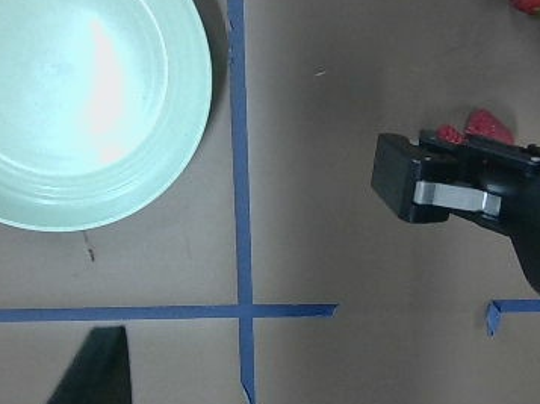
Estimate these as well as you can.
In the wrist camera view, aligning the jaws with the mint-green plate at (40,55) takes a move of 167 mm to the left and 51 mm up.
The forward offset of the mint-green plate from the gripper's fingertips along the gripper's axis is 277 mm.
